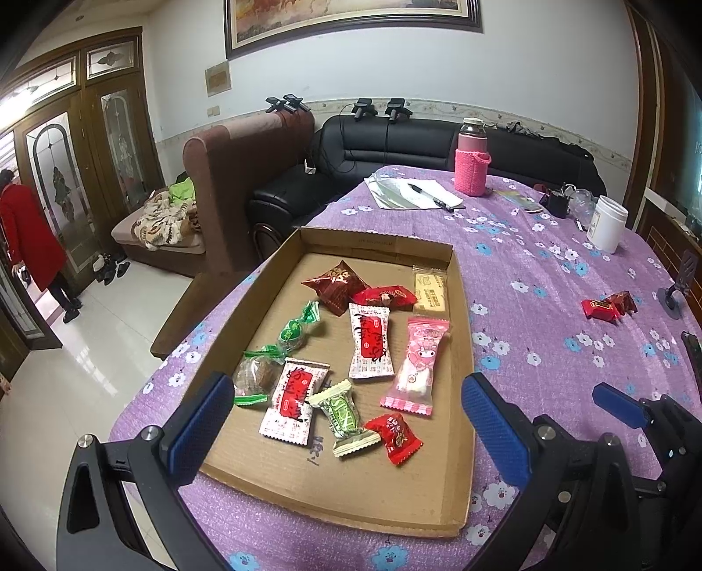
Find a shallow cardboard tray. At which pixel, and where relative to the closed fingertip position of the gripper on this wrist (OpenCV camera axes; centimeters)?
(377, 244), offset (3.6, -9.9, 20.5)

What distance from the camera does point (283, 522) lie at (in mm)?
129

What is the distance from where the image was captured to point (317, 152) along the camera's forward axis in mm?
1539

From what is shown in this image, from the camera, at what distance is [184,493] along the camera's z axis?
5.25 inches

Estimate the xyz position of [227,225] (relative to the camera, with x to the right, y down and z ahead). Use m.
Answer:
(-0.624, -0.357, 1.255)

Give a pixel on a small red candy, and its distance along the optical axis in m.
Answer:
(397, 437), 0.166 m

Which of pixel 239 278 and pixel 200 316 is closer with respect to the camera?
pixel 200 316

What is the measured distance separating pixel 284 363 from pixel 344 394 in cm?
6.3

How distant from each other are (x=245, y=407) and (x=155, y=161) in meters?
3.395

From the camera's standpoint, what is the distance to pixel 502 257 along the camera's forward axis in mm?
360

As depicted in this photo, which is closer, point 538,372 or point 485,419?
point 485,419

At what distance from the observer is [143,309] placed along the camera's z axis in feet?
4.888

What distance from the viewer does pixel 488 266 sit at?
0.345 meters

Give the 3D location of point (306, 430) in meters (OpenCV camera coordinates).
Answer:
(-0.030, 0.097, 0.175)

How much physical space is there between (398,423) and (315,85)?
2.052 m

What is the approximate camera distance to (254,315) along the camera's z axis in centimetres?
26.1

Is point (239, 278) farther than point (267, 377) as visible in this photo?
Yes

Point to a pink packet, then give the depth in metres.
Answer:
(417,364), 0.208 metres

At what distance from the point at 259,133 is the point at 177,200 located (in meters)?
1.012

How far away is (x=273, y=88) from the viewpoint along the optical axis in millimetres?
1551
